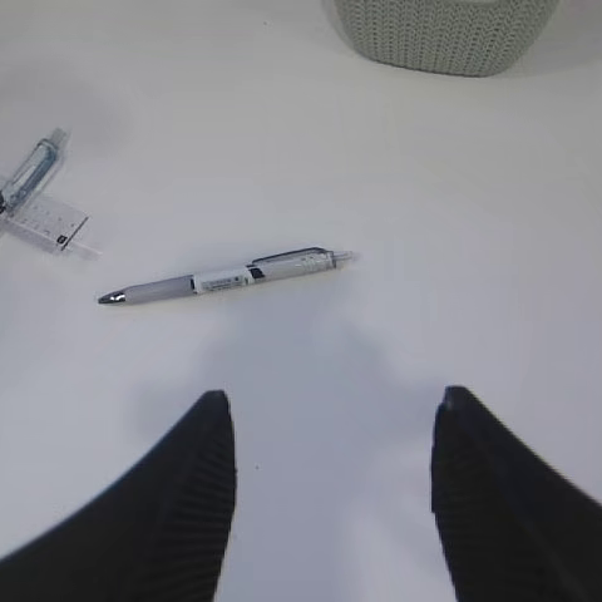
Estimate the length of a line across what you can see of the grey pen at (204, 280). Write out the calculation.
Real span ≈ 14.8 cm
Endpoints: (99, 302), (349, 252)
Apparent span = √((349 − 99)² + (302 − 252)²) = 255 px
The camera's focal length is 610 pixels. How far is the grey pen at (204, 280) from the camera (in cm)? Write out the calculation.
Distance = focal length × real span ÷ apparent span = 610 × 14.8 ÷ 255 = 35.4 cm
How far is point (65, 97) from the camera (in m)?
0.425
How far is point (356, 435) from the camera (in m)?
0.331
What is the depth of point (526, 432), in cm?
33.0
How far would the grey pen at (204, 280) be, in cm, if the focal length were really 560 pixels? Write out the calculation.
Distance = focal length × real span ÷ apparent span = 560 × 14.8 ÷ 255 = 32.5 cm
